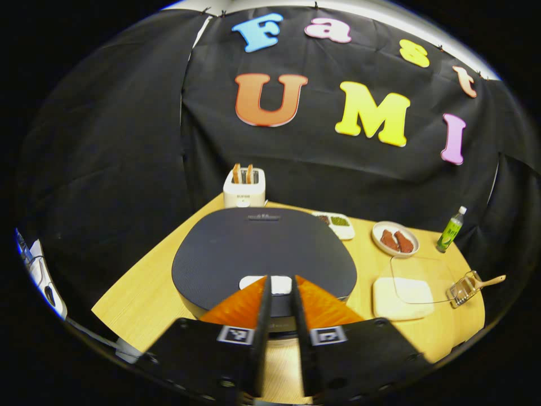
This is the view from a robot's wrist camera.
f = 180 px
1. Of the surface at [141, 191] and the surface at [424, 256], which one is farther from the camera?
the surface at [141, 191]
2. When you look at this photo, can you tell me which of the two, the surface at [402, 108] or the surface at [301, 286], is positioned farther away from the camera that took it?
the surface at [402, 108]
3. Relative to the camera, is the surface at [178, 230] farther off than the surface at [381, 212]?
nope
4. I'm checking: the surface at [176, 266] further than 300 millimetres from the camera?
nope
